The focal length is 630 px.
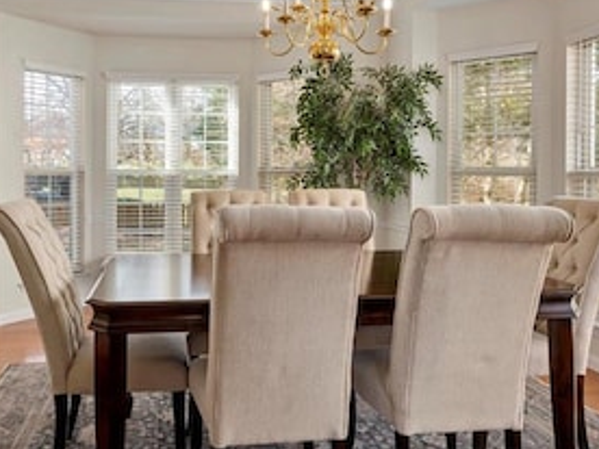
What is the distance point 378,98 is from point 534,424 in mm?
2373

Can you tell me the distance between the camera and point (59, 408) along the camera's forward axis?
7.59 feet

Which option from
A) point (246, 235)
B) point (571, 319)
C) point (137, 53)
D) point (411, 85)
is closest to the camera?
point (246, 235)

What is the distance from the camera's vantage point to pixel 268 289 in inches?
71.3

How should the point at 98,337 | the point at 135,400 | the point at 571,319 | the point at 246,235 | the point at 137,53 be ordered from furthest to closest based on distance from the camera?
the point at 137,53 > the point at 135,400 > the point at 571,319 > the point at 98,337 > the point at 246,235

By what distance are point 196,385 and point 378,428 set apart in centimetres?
122

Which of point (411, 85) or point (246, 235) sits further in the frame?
point (411, 85)

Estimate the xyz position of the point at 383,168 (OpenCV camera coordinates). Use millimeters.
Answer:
(575, -417, 4592)

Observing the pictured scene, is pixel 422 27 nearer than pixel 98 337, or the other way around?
pixel 98 337

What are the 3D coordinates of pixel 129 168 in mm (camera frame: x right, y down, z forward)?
(-1542, -513, 5523)

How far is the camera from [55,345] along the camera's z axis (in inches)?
88.1

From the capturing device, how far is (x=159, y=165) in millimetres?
5564

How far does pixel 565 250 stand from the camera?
9.79 ft

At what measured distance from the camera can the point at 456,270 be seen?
1.98m

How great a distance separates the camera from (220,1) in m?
4.83

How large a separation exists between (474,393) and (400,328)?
12.5 inches

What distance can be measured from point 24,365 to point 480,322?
2847 millimetres

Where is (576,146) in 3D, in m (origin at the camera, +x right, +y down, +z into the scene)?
(1.75, -0.52, 4.24)

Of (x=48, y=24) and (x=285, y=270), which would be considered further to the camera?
(x=48, y=24)

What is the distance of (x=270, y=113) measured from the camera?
18.3ft

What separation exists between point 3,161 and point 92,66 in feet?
4.11

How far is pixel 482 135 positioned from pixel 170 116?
2626mm

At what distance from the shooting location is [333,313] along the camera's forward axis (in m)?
1.91
